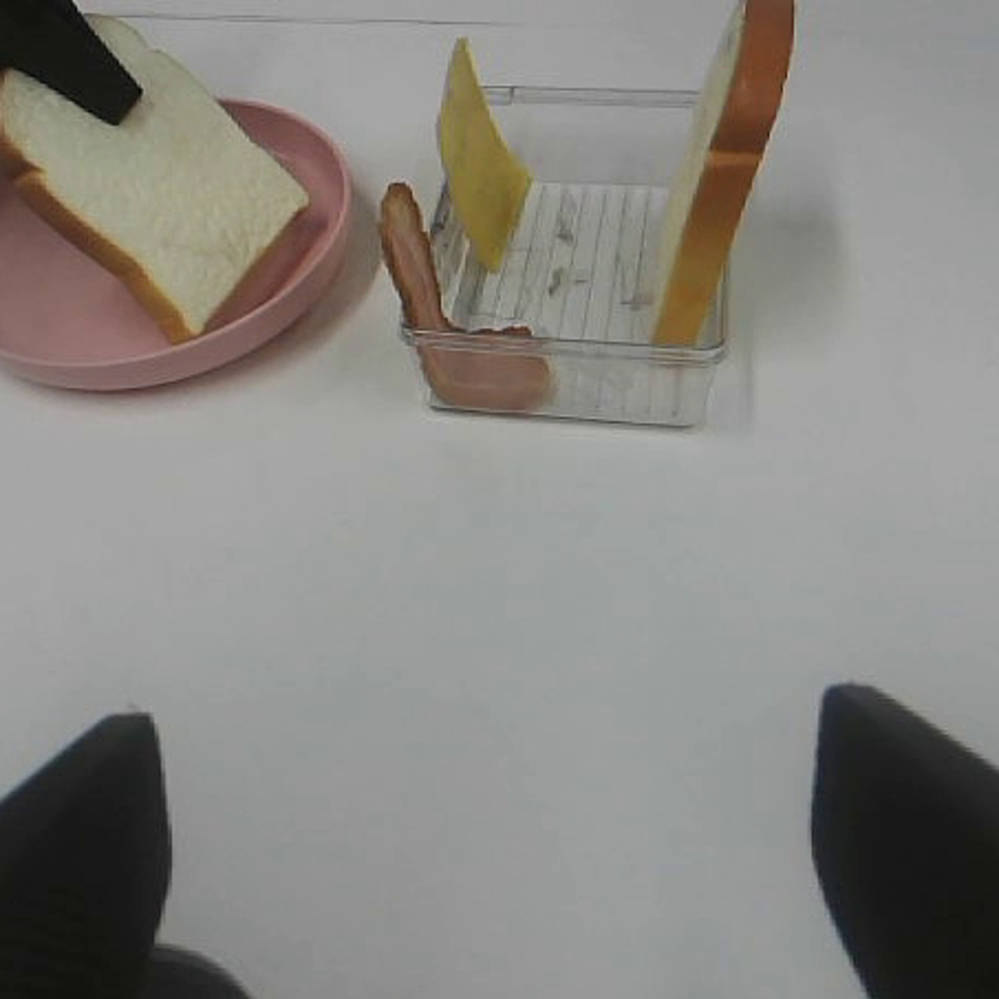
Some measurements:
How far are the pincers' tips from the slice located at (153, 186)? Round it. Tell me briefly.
From the end effector fingertips to the slice located at (153, 186) it is 44 cm.
